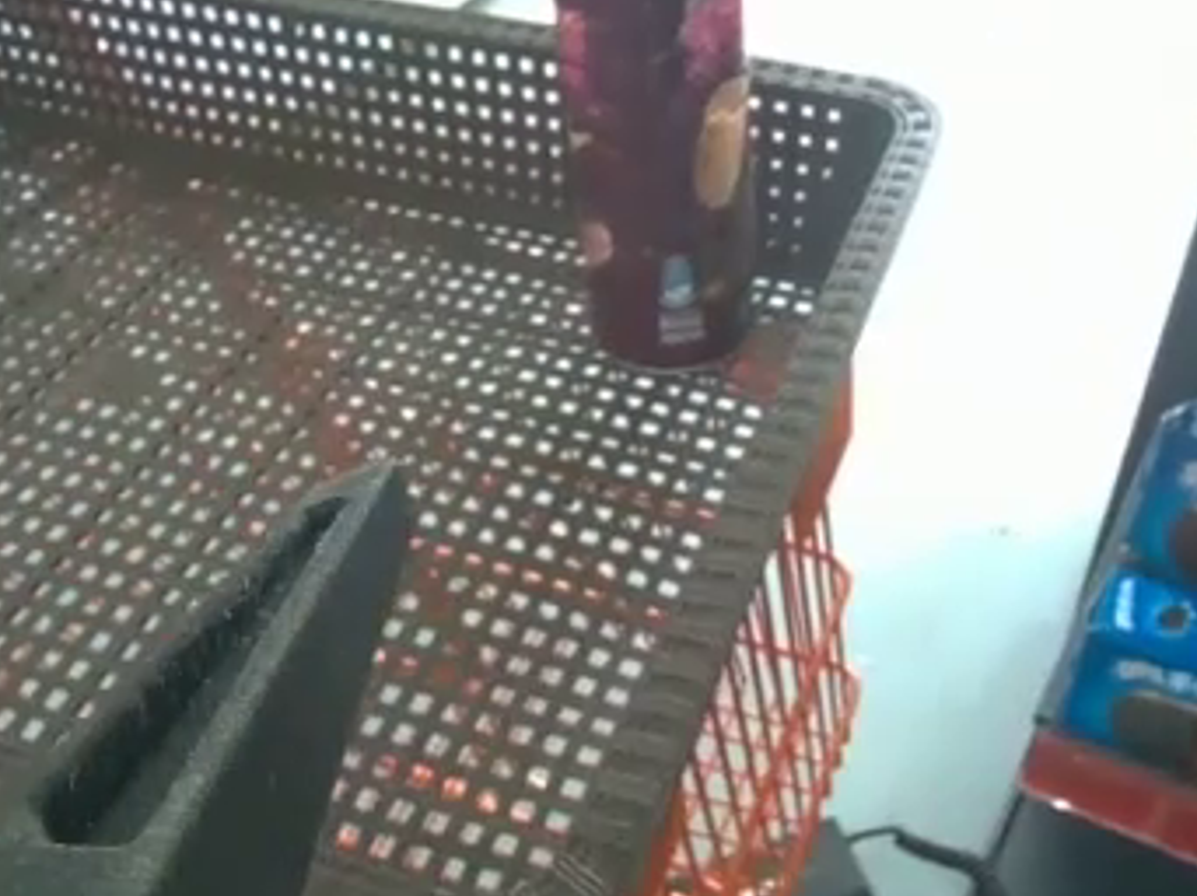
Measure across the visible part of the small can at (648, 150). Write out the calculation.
Actual size ≈ 6.2 cm
Edges: (568, 154), (749, 145)
Size in pixels = √((749 − 568)² + (154 − 145)²) = 181 px
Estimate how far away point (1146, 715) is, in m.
0.641
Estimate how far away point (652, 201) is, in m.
0.372
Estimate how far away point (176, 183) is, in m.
0.504
